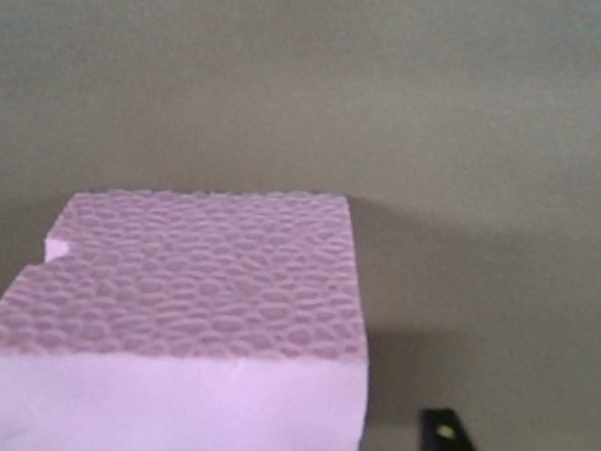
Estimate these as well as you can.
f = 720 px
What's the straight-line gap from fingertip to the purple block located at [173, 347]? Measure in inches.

2.6 in

